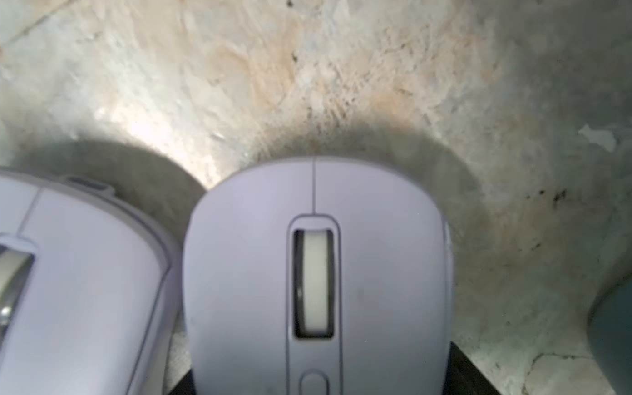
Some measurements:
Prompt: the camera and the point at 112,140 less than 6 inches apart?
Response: yes

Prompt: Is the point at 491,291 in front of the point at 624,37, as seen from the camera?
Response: no

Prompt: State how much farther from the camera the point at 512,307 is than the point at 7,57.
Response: about 0.9 inches

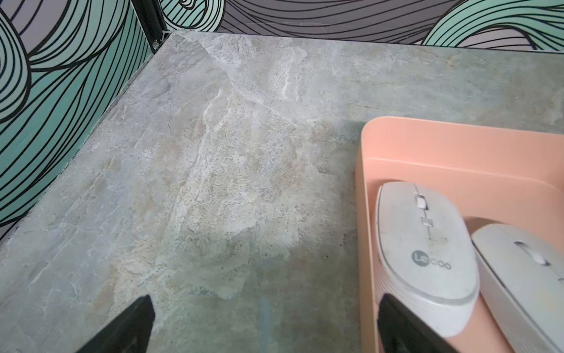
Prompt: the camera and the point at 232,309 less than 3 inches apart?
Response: no

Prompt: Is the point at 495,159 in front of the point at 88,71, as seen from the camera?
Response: yes

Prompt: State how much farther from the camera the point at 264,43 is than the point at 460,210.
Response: about 5.9 inches

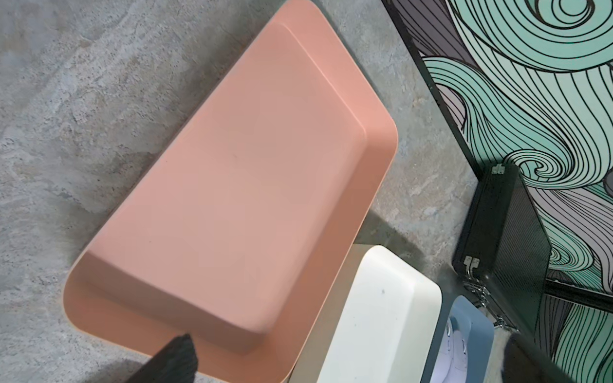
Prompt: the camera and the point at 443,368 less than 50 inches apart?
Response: yes

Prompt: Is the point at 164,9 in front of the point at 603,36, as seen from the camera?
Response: yes

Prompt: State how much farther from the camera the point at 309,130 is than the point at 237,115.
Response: about 1.7 inches

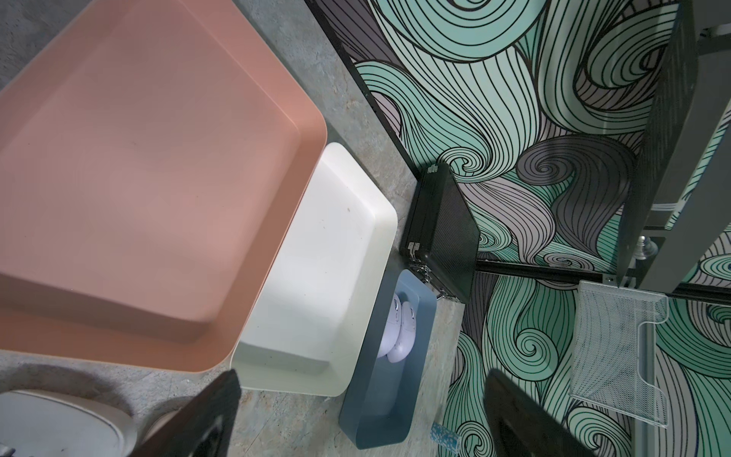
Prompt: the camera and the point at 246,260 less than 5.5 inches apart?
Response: no

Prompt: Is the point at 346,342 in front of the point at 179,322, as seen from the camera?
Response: no

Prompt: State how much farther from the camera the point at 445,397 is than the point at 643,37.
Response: about 17.9 inches

